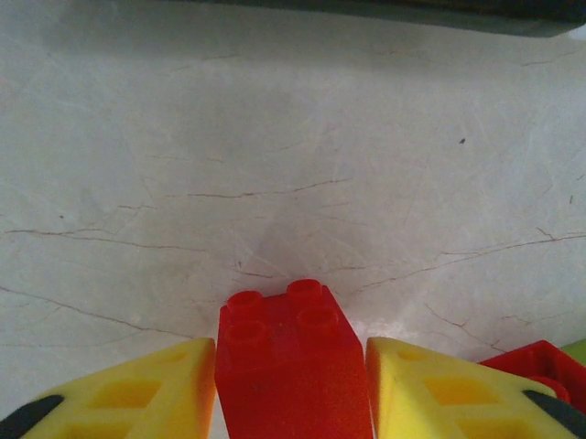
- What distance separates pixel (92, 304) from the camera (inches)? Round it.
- around 4 in
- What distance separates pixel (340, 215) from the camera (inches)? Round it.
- around 4 in
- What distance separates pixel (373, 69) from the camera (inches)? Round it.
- around 4 in
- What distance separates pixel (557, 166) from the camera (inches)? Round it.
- around 4 in
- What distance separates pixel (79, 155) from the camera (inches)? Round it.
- around 3 in
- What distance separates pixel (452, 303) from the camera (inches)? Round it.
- around 4 in
